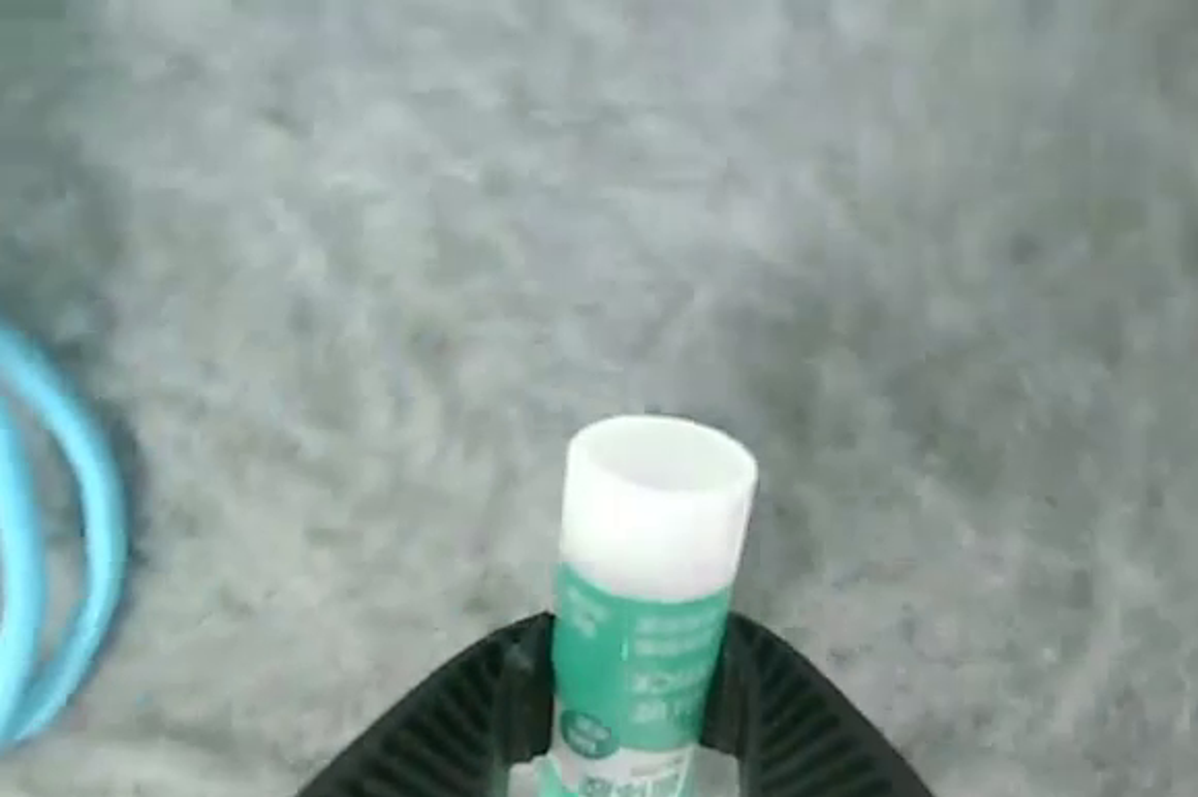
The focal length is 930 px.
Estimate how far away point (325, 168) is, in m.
0.147
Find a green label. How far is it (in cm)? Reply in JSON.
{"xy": [635, 661], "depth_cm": 12.1}
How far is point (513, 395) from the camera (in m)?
0.155
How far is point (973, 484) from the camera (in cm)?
16.0
